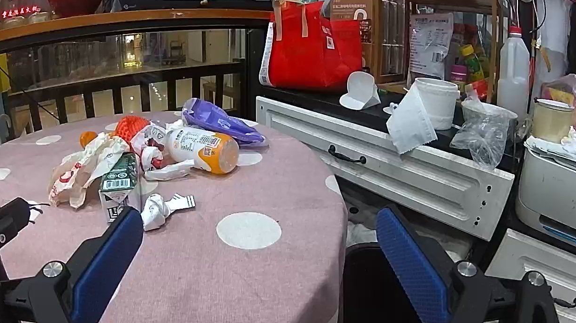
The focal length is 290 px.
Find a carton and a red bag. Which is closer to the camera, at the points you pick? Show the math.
Carton: at (119, 184), depth: about 29.7 cm
Red bag: at (307, 50), depth: about 78.7 cm
Comparison: 29.7 < 78.7
Answer: carton
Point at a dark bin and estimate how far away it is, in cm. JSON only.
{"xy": [382, 322], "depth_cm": 52.1}
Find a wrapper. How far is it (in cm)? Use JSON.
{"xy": [162, 207], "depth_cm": 29.9}
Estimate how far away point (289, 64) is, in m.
0.844
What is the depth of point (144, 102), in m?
1.329
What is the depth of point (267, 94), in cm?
93.3
